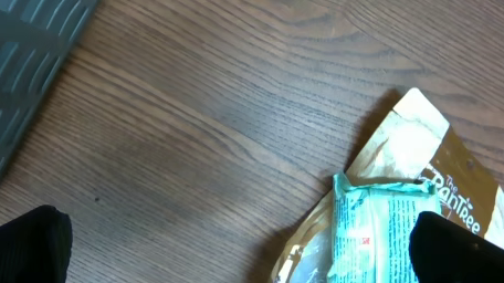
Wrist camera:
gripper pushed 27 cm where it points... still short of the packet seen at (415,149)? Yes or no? no
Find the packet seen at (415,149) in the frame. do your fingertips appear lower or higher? lower
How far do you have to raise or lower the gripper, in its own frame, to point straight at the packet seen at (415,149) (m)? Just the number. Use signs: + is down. +0.078
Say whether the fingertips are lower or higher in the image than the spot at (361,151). lower
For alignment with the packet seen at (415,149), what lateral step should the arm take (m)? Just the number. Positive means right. +0.132
